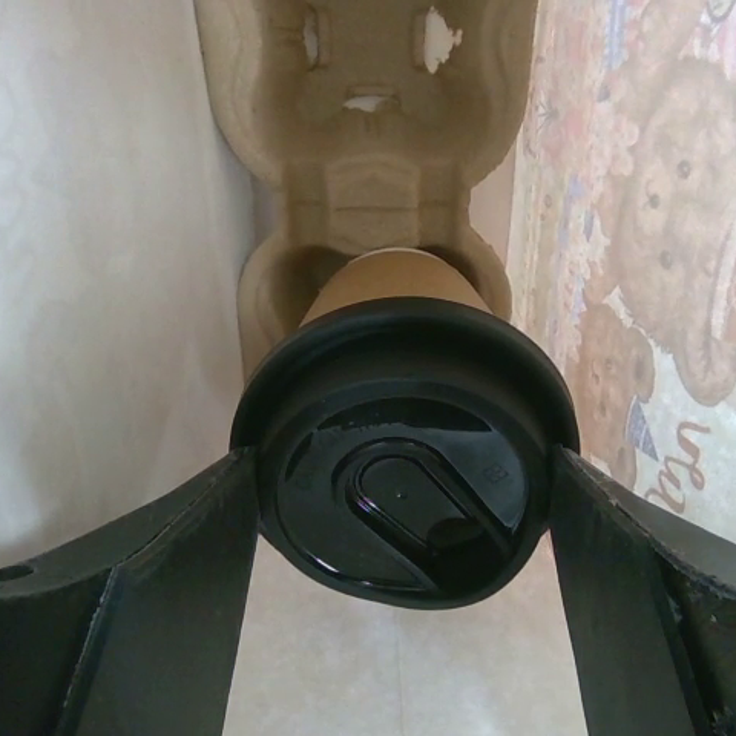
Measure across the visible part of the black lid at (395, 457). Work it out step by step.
Actual size ≈ 7.8 cm
Edge pixels: (343, 591), (455, 304)
Size in the image = √((455 - 343)² + (591 - 304)²) = 308 px
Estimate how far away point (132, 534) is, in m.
0.088
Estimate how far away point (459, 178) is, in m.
0.220
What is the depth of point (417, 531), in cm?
14.8
